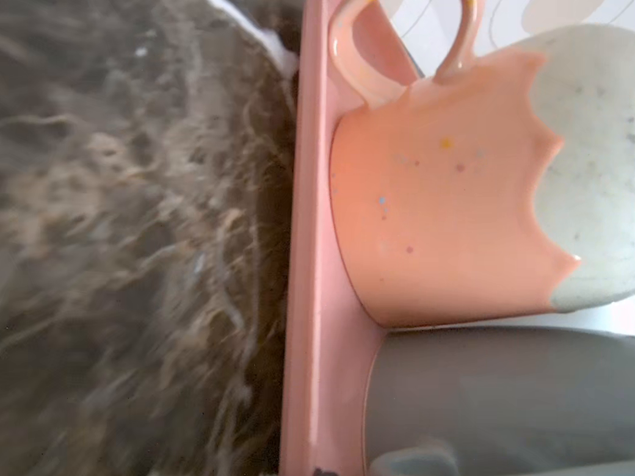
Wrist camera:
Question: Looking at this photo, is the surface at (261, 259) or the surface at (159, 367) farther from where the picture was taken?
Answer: The surface at (261, 259).

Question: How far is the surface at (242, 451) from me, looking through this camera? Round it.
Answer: 0.10m.

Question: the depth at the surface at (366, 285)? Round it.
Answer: 0.13m.

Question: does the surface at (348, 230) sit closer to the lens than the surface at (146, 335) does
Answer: No.

